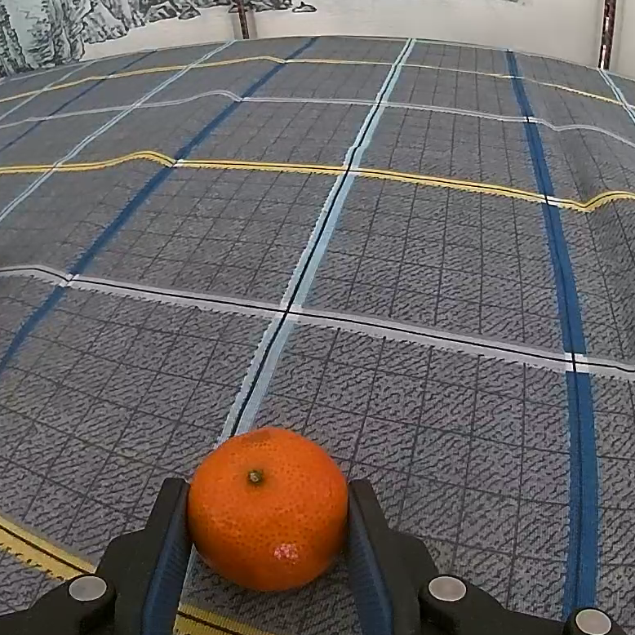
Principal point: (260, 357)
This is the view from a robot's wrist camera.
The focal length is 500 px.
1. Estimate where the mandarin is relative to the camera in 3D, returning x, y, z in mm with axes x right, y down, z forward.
[1, 31, 103]
